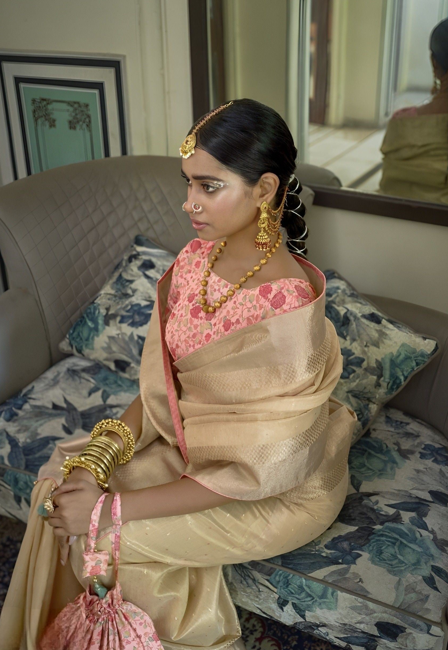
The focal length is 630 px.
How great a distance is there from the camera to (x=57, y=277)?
210cm

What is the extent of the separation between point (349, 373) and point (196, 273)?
0.60 meters

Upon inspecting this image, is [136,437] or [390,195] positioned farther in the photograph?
[390,195]

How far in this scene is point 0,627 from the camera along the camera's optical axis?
1341mm

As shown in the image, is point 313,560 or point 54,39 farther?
point 54,39

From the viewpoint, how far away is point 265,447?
1212 mm

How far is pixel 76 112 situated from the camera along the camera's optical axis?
271 cm

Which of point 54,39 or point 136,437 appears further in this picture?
point 54,39

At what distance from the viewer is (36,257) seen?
205cm

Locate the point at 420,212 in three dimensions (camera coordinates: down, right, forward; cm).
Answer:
(-36, 63, 203)

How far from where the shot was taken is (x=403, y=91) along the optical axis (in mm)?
1937

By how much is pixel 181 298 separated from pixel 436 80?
1.07 metres

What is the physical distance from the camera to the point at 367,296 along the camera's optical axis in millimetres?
2044

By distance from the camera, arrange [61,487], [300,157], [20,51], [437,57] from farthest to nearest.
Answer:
[20,51]
[300,157]
[437,57]
[61,487]

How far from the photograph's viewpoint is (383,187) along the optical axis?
2098 mm

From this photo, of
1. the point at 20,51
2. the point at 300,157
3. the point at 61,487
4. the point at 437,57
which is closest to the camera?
the point at 61,487

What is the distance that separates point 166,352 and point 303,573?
573mm

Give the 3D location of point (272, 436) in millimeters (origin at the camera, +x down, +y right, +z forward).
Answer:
(215, 93, 1209)

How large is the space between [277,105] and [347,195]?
0.41 m

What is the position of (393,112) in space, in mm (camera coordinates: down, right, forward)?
(-668, 531, 1978)

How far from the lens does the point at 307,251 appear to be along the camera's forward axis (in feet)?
4.76

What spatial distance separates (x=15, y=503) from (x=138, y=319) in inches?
26.0

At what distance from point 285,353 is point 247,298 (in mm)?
161
